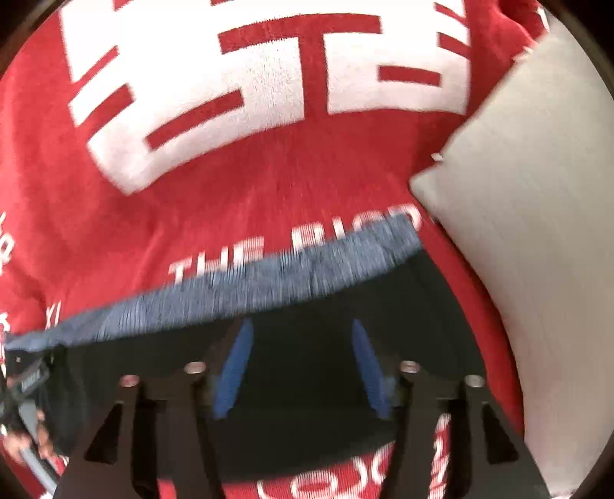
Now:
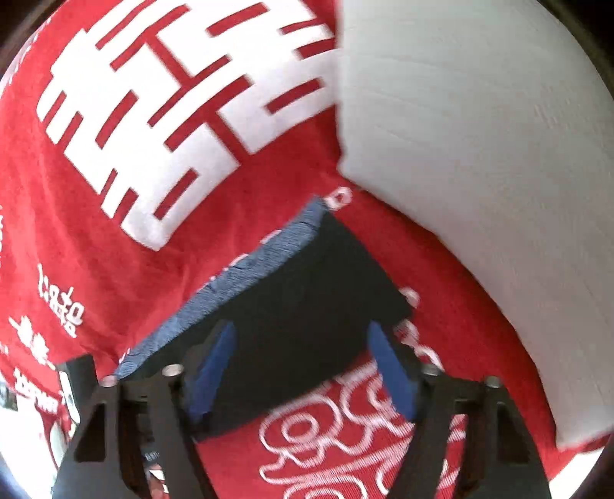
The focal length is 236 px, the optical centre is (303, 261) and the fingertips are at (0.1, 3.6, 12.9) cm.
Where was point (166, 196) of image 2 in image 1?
[178, 116]
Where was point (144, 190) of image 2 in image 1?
[147, 96]
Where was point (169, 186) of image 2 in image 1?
[190, 103]
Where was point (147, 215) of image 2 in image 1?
[134, 137]
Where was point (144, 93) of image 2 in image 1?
out of view
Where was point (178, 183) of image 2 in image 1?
[207, 104]
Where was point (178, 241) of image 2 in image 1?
[163, 189]
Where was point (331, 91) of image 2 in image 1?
[444, 97]
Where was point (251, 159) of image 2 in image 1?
[323, 119]
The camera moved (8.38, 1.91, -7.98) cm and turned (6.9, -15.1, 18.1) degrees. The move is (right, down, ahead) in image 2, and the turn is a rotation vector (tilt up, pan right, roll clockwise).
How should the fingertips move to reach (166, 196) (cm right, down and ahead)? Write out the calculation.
Match in image 1: (178, 116)
Lens distortion: noticeable, but triangulation still works here
With the camera's turn undone = (178, 116) rotated by (-6.9, 15.1, -18.1) degrees = (225, 194)
Parallax in x = 225 - 166 = 59 px
Pixels from centre = 225 - 303 = -78 px
Depth = (focal length · move right - pixels from centre · move ahead) / parallax = (236 · 8.38 - (-78) · (-7.98)) / 59 = (1977.68 - 622.44) / 59 = 1355.24 / 59 = 23.0 cm
Right of the camera ≈ -15.6 cm
Down from the camera ≈ -7.5 cm
From the fingertips = (right, down, depth) - fingertips = (-15.6, -7.5, 23.0) - (0.1, 3.6, 12.9) = (-15.7, -11.1, 10.1) cm
Would closing now pinch that exact spot? no
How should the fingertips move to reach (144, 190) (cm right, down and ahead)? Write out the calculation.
Match in image 1: (147, 96)
Lens distortion: noticeable, but triangulation still works here
With the camera's turn undone = (147, 96) rotated by (-6.9, 15.1, -18.1) degrees = (200, 190)
Parallax in x = 200 - 144 = 56 px
Pixels from centre = 200 - 303 = -103 px
Depth = (focal length · move right - pixels from centre · move ahead) / parallax = (236 · 8.38 - (-103) · (-7.98)) / 56 = (1977.68 - 821.94) / 56 = 1155.74 / 56 = 20.6 cm
Right of the camera ≈ -17.2 cm
Down from the camera ≈ -7.7 cm
From the fingertips = (right, down, depth) - fingertips = (-17.2, -7.7, 20.6) - (0.1, 3.6, 12.9) = (-17.3, -11.3, 7.7) cm
Would closing now pinch that exact spot? no
